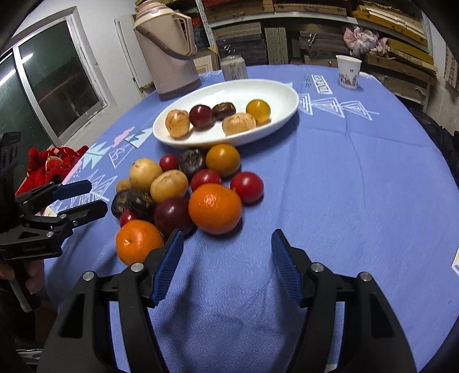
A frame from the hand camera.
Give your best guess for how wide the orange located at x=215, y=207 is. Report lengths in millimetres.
45 millimetres
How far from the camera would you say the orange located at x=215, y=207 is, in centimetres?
13.5 centimetres
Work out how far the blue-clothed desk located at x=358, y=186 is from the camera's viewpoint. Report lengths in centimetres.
15.1 centimetres
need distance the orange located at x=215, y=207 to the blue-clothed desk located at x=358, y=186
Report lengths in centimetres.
15.2 centimetres
